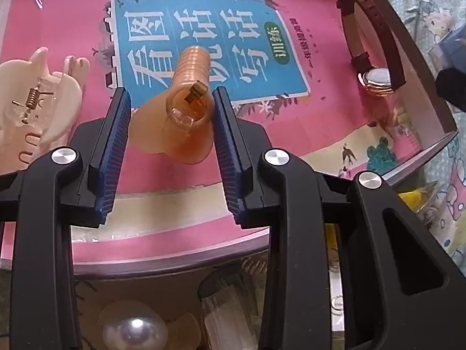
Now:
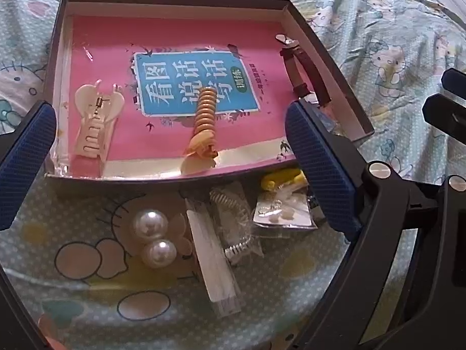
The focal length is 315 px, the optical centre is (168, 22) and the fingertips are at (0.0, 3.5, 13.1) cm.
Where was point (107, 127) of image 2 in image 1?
[52, 135]
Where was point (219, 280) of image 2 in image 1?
out of view
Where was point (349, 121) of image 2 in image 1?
[422, 111]
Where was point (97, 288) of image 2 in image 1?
out of view
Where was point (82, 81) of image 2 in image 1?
[21, 45]
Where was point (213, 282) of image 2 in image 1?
out of view
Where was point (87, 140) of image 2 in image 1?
[20, 159]
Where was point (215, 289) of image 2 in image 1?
out of view
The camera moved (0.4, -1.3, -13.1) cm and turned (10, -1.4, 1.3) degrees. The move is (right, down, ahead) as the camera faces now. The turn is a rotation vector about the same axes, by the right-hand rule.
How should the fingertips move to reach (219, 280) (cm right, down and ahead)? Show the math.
Match in image 1: out of view, so can't triangulate
Depth by eye ≈ 14.9 cm
Right of the camera ≈ 3.3 cm
Down from the camera ≈ 16.4 cm
From the fingertips = (right, down, depth) − fingertips = (3.3, 16.4, 14.9) − (0.0, 3.5, 13.1) = (3.3, 12.9, 1.8) cm
Would closing now pinch that exact spot? no
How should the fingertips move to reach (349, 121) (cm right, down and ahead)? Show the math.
Match in image 1: (422, 111)
Lens distortion: too large to triangulate
Depth by eye ≈ 29.0 cm
Right of the camera ≈ 19.6 cm
Down from the camera ≈ 10.7 cm
From the fingertips = (right, down, depth) − fingertips = (19.6, 10.7, 29.0) − (0.0, 3.5, 13.1) = (19.6, 7.2, 15.9) cm
Would closing now pinch that exact spot? no
